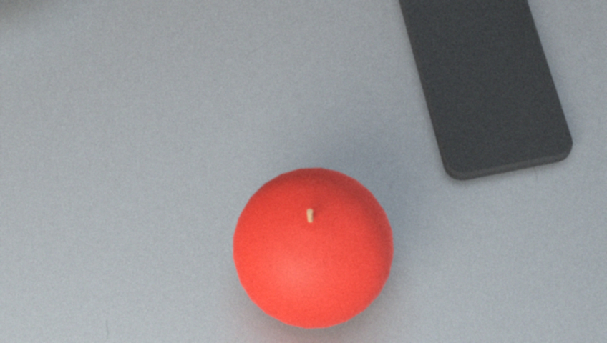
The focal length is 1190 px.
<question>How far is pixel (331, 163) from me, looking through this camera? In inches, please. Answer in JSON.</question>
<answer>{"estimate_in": 25}</answer>
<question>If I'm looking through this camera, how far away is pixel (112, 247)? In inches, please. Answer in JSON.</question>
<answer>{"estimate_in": 24}</answer>
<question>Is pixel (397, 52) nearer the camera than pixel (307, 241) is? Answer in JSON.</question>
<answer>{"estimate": false}</answer>
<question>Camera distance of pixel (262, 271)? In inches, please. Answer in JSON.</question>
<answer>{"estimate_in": 22}</answer>
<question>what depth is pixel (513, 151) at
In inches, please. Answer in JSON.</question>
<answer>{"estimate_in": 25}</answer>
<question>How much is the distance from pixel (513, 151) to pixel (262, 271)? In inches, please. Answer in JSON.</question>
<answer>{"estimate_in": 6}</answer>
